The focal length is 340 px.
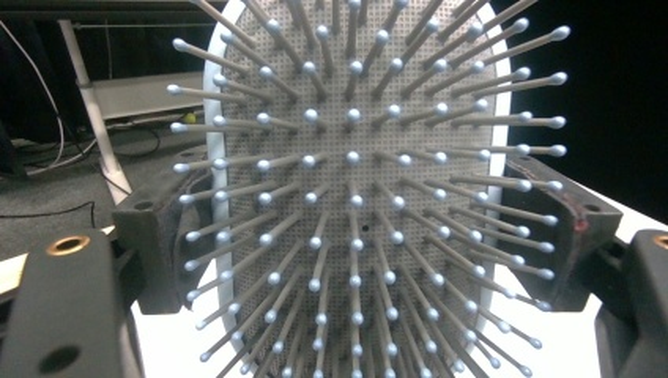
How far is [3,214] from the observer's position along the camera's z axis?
119.8 cm

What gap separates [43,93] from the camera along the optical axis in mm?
1375

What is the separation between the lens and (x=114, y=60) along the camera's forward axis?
137.5 centimetres

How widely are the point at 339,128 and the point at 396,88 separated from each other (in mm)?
18

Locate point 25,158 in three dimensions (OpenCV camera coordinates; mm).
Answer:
(-1348, -137, 1483)

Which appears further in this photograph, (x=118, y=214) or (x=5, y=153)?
(x=5, y=153)

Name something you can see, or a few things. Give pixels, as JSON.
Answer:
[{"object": "bristles", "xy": [355, 205]}]

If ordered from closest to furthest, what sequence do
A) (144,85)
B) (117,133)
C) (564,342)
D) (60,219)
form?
(564,342) < (60,219) < (144,85) < (117,133)

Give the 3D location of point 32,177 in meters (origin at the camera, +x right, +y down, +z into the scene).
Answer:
(-1.233, -0.050, 1.385)

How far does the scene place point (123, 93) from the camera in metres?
1.38

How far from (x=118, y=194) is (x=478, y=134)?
151.8 centimetres

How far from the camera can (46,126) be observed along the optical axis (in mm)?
1471

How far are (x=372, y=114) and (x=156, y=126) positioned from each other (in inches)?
80.34

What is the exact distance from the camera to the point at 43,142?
1.52 metres

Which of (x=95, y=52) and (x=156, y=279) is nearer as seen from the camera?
(x=156, y=279)

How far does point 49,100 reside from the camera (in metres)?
1.40

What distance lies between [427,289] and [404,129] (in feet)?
0.14

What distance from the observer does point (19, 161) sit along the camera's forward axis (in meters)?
1.38
